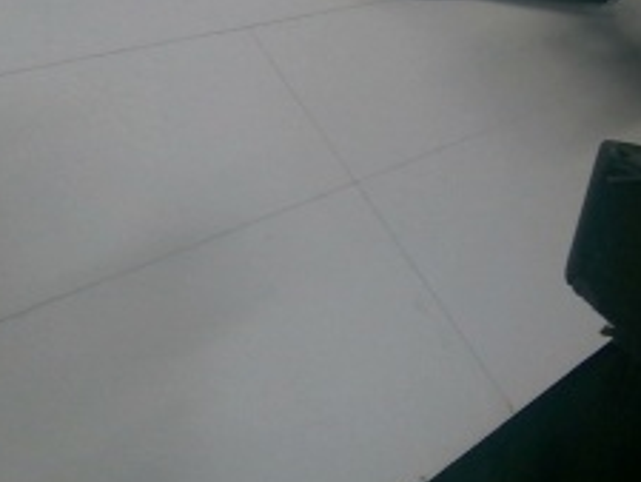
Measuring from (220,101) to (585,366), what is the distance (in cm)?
18.6

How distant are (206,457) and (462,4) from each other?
0.298 metres

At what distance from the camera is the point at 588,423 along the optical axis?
0.848 feet

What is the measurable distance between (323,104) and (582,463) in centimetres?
17.6

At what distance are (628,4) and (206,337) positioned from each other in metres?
0.400

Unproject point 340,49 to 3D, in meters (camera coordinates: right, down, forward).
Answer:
(0.009, -0.094, 0.307)

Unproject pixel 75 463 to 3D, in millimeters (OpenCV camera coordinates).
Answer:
(-70, 63, 169)

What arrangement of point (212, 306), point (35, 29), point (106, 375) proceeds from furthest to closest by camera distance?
point (35, 29) > point (212, 306) > point (106, 375)

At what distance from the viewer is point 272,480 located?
0.192m

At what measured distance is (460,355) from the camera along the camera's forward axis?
0.248 metres

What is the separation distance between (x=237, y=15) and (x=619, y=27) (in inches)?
10.81

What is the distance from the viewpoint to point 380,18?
0.333 m

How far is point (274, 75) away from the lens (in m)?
0.279

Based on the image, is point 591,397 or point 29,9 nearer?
point 29,9

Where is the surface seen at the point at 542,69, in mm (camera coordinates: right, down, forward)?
(124, -98, 370)

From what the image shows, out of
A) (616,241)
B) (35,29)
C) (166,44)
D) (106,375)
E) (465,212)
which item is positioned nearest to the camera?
(616,241)

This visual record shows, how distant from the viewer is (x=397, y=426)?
0.726ft

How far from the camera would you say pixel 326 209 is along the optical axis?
0.254 metres

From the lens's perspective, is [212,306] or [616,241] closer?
[616,241]

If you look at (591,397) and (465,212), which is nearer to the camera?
(591,397)

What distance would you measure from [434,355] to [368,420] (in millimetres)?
41

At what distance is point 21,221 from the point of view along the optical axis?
19.5 cm

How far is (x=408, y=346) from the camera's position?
0.786 feet
